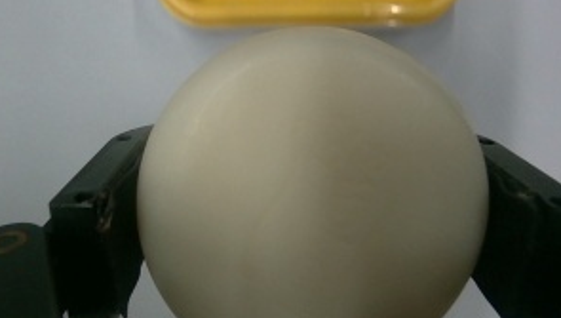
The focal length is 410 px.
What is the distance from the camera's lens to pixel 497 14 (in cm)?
21.3

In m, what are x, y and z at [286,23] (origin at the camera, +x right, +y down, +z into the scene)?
(0.002, -0.056, 0.170)

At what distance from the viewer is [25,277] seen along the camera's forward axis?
0.057 meters

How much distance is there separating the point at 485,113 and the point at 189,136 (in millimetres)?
199

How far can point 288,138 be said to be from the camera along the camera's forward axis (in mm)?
65

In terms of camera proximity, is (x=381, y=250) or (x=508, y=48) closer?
(x=381, y=250)

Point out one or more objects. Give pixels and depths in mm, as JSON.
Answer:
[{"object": "cream soap", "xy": [310, 193], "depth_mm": 64}]

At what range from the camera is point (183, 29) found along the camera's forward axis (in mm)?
197

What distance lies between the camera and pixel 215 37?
0.199m

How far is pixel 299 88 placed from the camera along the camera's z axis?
0.215ft

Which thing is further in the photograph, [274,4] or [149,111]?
[149,111]

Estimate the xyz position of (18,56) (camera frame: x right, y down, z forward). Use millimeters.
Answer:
(-128, -50, 190)

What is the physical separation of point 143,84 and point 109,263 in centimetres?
14.9

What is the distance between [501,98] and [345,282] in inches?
7.72

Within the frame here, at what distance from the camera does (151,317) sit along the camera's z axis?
220 mm

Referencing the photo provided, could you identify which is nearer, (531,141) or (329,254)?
(329,254)

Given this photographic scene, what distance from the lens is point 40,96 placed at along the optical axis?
194mm
